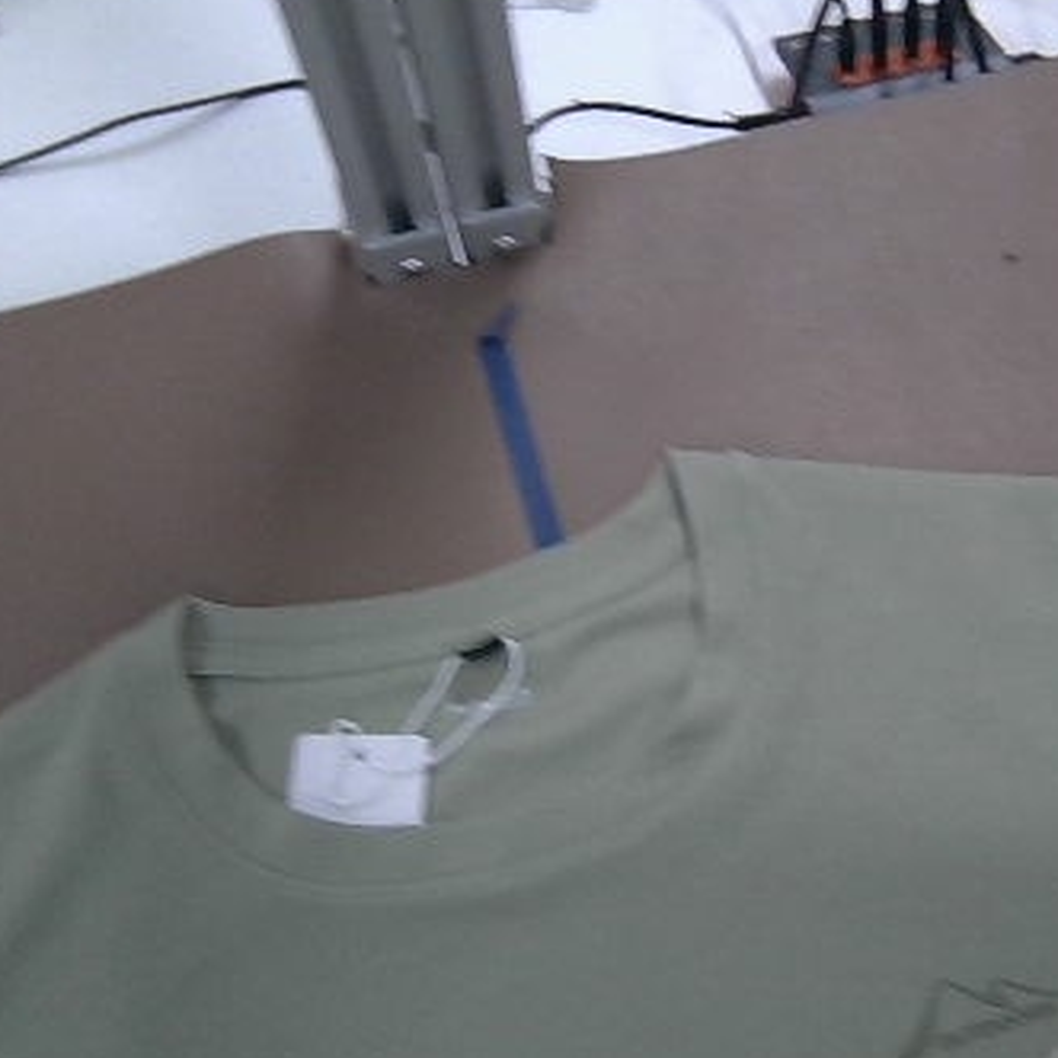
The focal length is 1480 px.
1. Teleop here, how wide is the white tag @ (x=350, y=778) so I can set the jaws in centimeters? Answer in a sentence.
Side to side, the width of the white tag @ (x=350, y=778) is about 2.7 centimeters.
2. Looking at this picture, how long is the white tag @ (x=350, y=778) in centimeters? Answer in a sentence.
Tip to tip, the white tag @ (x=350, y=778) measures about 4.1 centimeters.
